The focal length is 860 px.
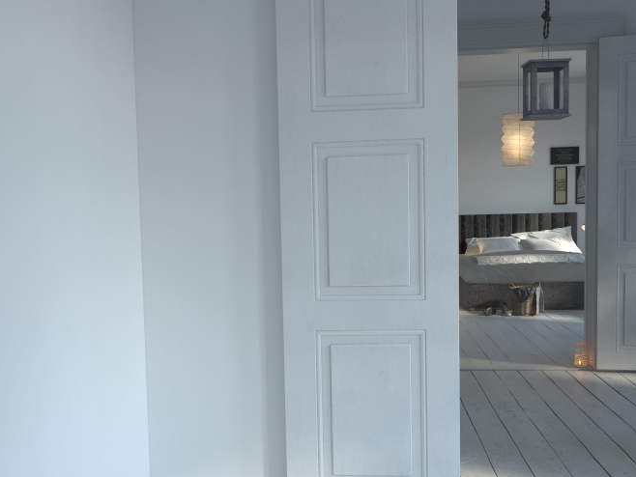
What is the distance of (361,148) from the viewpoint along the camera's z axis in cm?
326

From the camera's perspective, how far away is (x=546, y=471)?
3.96m

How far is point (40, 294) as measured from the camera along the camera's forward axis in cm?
232

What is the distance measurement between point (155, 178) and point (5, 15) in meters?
1.28

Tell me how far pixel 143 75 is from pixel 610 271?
4.03 m

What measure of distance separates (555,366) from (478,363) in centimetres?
56

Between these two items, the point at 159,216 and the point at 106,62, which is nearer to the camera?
the point at 106,62

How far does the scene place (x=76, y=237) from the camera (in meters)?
2.64

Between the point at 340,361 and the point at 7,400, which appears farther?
the point at 340,361

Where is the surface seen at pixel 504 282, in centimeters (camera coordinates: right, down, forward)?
(207, 50, 971)

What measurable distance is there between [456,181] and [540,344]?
459 centimetres

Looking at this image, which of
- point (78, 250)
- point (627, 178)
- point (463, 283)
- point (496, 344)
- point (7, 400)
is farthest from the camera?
point (463, 283)

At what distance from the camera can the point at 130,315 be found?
322cm

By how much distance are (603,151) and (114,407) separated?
4.36 meters

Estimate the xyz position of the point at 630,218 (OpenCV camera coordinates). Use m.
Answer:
(2.17, -0.13, 6.15)

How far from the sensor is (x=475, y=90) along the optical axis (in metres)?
11.8

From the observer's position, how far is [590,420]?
4.88 m

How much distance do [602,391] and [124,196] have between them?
146 inches

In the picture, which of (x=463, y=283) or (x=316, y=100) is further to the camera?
(x=463, y=283)

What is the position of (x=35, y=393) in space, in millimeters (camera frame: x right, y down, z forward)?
(-766, 420, 2263)

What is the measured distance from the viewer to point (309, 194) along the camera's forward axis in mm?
3275

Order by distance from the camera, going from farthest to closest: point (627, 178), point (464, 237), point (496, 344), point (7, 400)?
1. point (464, 237)
2. point (496, 344)
3. point (627, 178)
4. point (7, 400)

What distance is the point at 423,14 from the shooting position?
3.22 metres
